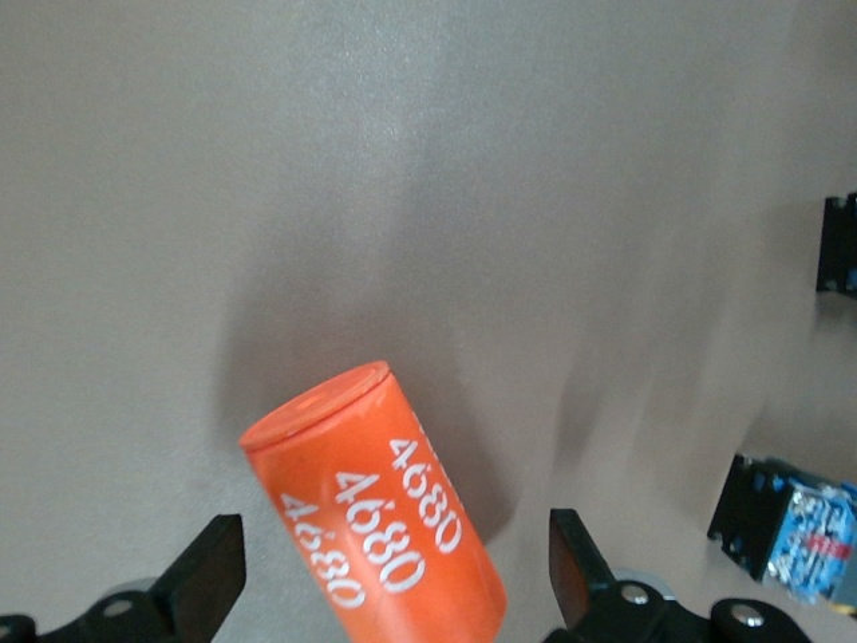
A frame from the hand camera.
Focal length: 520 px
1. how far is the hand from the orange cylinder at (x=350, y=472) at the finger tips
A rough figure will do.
approx 5 centimetres
